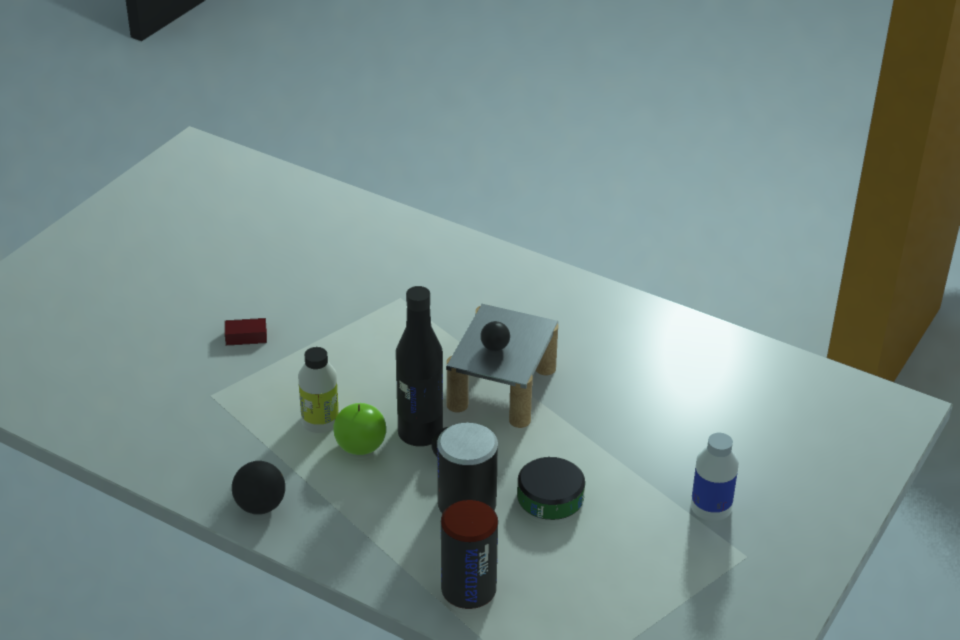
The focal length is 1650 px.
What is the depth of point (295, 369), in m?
2.28
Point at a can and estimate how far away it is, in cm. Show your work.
Position in the image: (469, 554)
Endpoints: (469, 500), (469, 608)
Span in pixels = 608 − 500 = 108 px
True span ≈ 13.2 cm
Depth = focal length × true span / span in pixels = 1650 × 13.2 / 108 = 201.7 cm
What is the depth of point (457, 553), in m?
1.89
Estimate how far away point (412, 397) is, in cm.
210.8
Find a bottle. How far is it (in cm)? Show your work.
Position in the image: (419, 373)
Endpoints: (396, 366), (442, 366)
Span in pixels = 442 − 396 = 46 px
True span ≈ 5.8 cm
Depth = focal length × true span / span in pixels = 1650 × 5.8 / 46 = 208.0 cm
